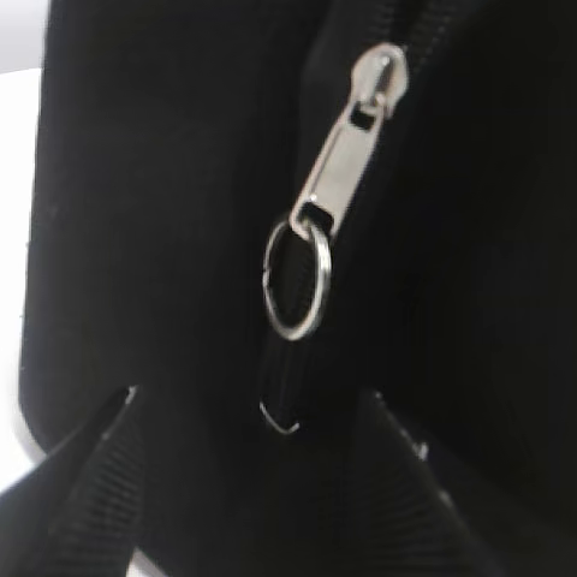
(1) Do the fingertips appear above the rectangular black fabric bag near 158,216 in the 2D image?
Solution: No.
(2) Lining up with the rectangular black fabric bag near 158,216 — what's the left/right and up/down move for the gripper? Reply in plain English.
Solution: Roughly 2 cm left and 4 cm up.
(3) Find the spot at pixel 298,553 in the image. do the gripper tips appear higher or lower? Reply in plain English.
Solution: The gripper tips are higher in the image.
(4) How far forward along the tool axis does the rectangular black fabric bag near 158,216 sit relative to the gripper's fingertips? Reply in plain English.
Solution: 3 cm from the fingertips.
